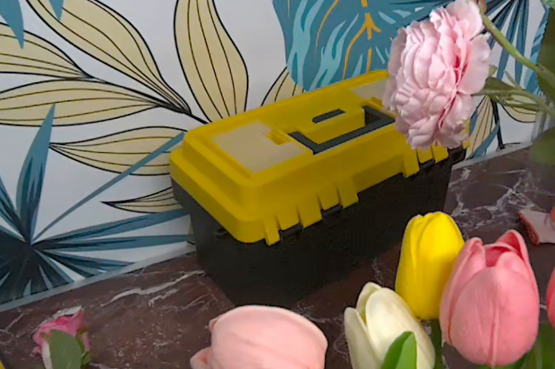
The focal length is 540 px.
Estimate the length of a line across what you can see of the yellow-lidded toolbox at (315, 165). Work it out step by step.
Real size ≈ 21.1 cm
Opposite edges: (291, 98), (353, 267)
Size in the image = √((353 − 291)² + (267 − 98)²) = 180 px
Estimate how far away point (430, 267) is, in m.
0.226
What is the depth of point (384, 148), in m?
0.618
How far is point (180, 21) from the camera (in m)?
0.631
